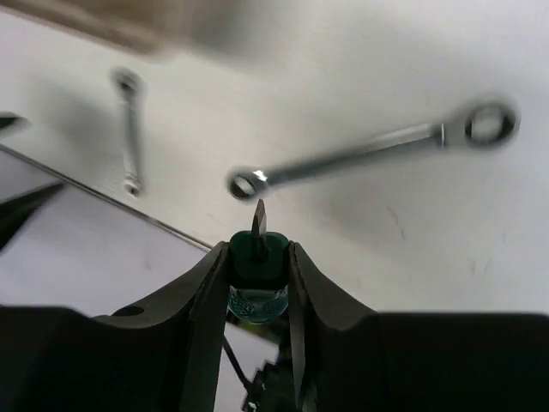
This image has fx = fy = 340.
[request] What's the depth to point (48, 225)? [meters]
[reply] Approximately 0.470 m.
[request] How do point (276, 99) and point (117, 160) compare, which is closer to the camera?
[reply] Point (276, 99).
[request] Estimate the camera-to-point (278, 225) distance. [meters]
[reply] Approximately 0.342 m.
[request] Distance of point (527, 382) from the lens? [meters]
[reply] Approximately 0.030 m.
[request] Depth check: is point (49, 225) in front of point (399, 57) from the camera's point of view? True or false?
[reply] False.
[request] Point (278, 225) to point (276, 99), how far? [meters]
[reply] Approximately 0.128 m.
